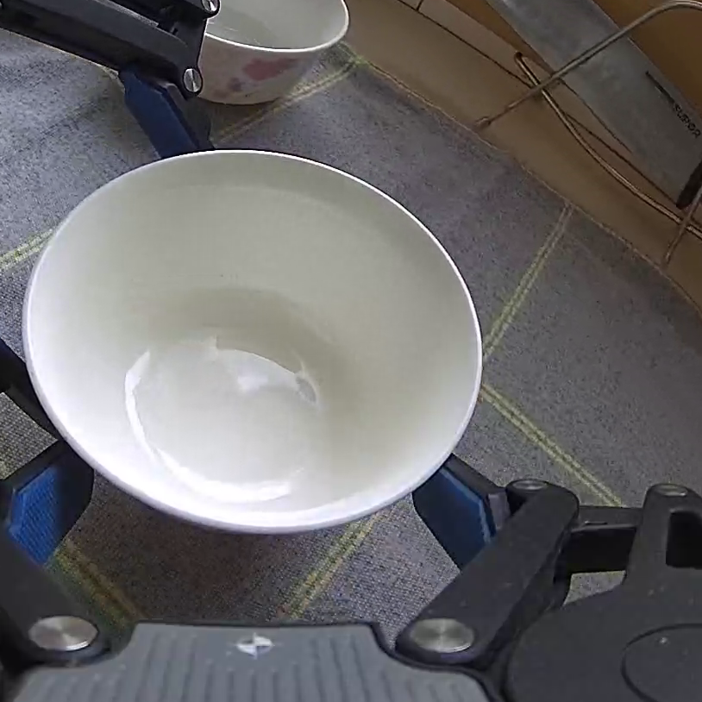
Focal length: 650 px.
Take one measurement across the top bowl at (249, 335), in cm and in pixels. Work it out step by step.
Physical size ≈ 10.3 cm
Opposite edges: (23, 341), (479, 341)
Size in pixels = 479 - 23 = 456 px
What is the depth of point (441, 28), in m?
0.455
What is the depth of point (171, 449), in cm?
15.4
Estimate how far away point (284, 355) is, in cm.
17.2
